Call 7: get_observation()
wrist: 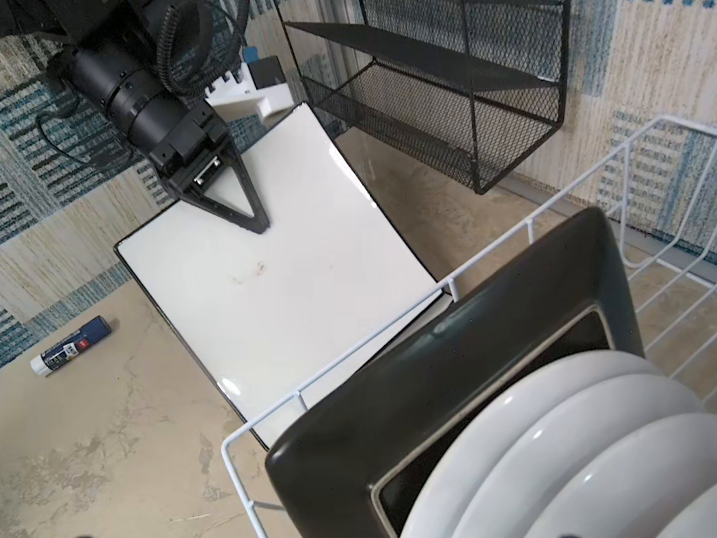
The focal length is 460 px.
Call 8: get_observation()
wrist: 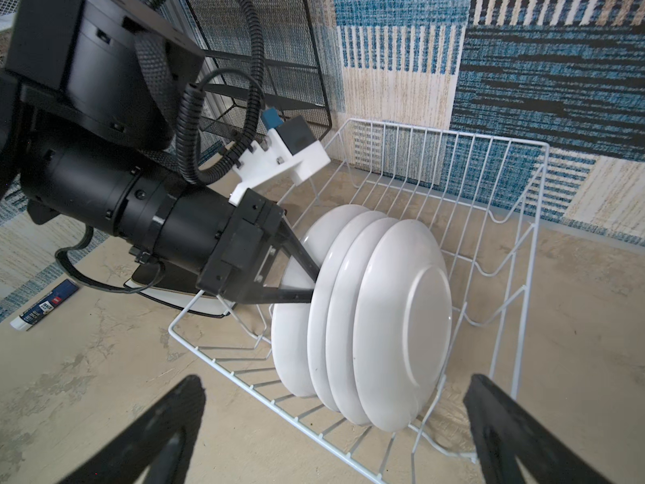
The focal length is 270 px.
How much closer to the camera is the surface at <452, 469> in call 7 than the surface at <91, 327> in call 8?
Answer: 28.8 cm
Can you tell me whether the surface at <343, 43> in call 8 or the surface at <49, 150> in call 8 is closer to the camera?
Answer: The surface at <49, 150> in call 8
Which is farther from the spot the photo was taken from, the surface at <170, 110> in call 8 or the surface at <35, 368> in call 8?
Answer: The surface at <35, 368> in call 8
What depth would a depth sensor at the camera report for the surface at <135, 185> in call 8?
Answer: 16.7 cm
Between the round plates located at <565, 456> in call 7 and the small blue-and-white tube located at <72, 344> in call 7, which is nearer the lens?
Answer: The round plates
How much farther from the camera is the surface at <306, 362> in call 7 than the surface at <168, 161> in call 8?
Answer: 24.0 cm
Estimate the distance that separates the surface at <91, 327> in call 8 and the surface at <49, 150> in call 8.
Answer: 44.5 cm
